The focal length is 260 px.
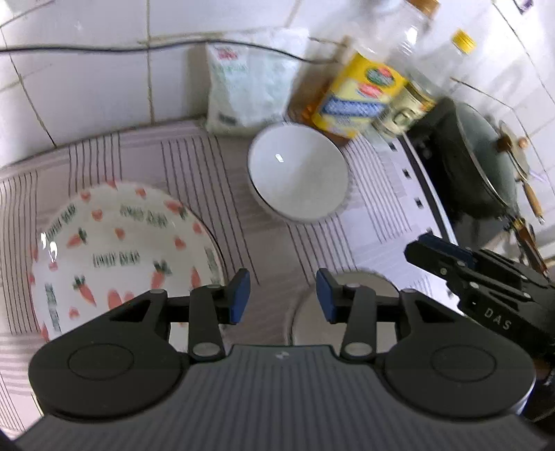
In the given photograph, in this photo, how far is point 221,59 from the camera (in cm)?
22.3

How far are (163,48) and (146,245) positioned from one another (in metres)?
0.205

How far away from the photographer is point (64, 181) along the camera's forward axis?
239 millimetres

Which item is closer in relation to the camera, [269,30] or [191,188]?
[269,30]

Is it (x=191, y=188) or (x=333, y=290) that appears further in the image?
(x=191, y=188)

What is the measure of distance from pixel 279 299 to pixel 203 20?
311 millimetres

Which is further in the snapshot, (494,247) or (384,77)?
(494,247)

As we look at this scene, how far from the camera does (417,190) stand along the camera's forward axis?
0.425m

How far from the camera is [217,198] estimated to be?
301mm

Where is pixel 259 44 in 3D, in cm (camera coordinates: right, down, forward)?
(-2.1, -17.7, 22.6)

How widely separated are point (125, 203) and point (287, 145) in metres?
0.194

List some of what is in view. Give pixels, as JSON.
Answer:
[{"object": "shallow white plate", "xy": [315, 325]}]

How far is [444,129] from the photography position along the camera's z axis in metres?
0.444

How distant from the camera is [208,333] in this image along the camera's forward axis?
0.223 ft

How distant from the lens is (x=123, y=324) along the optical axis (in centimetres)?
6.4

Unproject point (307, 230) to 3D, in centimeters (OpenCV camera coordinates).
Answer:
(3.4, 1.7, 32.4)

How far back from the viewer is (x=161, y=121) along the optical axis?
12.35 inches
